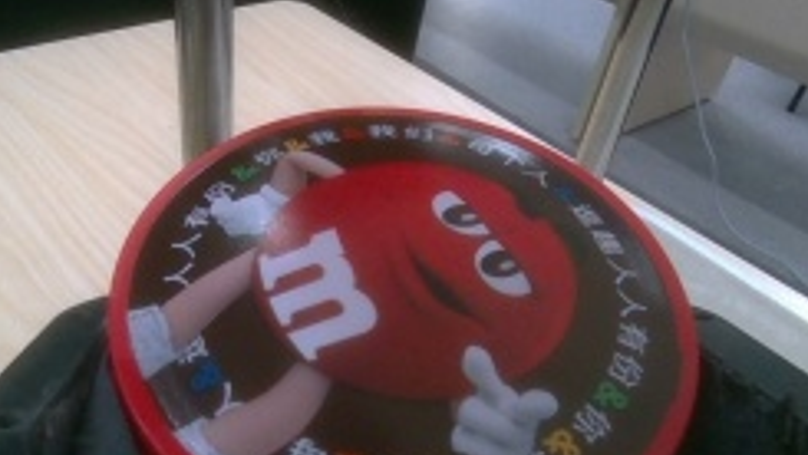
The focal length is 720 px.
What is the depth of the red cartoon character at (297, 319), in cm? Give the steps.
Actual span ~ 4.9 cm
Edges: (133, 328), (571, 306)
Apparent span = sqrt((571 - 133)**2 + (328 - 306)**2) = 439 px
Distance = focal length * actual span / apparent span = 720 * 4.9 / 439 = 8.0 cm
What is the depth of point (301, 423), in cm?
7.2
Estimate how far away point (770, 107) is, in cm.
194.8
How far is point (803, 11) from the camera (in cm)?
130.4
